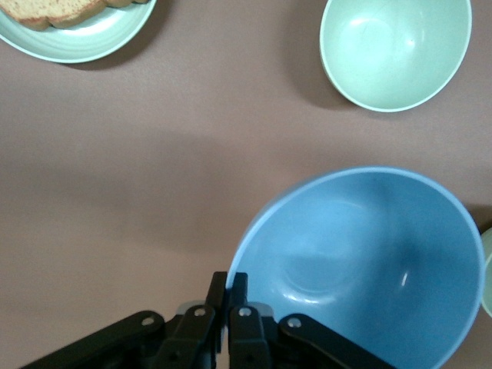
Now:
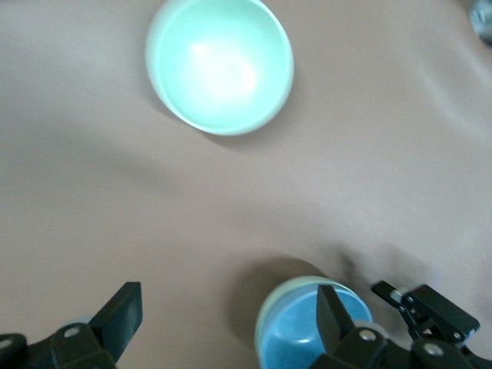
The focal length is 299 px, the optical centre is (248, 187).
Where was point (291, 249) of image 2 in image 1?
[477, 199]
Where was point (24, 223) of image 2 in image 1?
[223, 247]
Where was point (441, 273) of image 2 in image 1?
out of view
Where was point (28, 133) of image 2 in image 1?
[204, 167]
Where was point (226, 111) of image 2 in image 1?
[389, 83]
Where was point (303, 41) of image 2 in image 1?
out of view
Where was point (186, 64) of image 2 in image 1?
[337, 49]
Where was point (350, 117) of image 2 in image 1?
out of view
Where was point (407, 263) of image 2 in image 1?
out of view
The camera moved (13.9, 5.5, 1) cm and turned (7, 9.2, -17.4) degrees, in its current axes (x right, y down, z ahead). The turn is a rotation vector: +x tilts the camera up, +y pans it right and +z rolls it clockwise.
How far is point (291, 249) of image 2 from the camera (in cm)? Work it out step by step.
Same point in image 1: (477, 199)
Lens distortion: small
Without the rotation = (477, 199) rotated by (-7, -9.2, 17.4) degrees = (396, 289)
Parallax in x = 396 − 291 = 105 px
Pixels from centre = 396 − 248 = 148 px
Depth = (focal length × move right − pixels from centre × move ahead) ÷ parallax = (299 × 13.9 − 148 × 1) ÷ 105 = (4156.1 − 148) ÷ 105 = 4008.1 ÷ 105 = 38.2 cm
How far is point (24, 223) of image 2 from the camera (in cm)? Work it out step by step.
Same point in image 1: (223, 247)
Lens distortion: small
Without the rotation = (223, 247) rotated by (-7, -9.2, 17.4) degrees = (149, 270)
Parallax in x = 149 − 24 = 125 px
Pixels from centre = 149 − 248 = -99 px
Depth = (focal length × move right − pixels from centre × move ahead) ÷ parallax = (299 × 13.9 − (-99) × 1) ÷ 125 = (4156.1 − (-99)) ÷ 125 = 4255.1 ÷ 125 = 34.0 cm
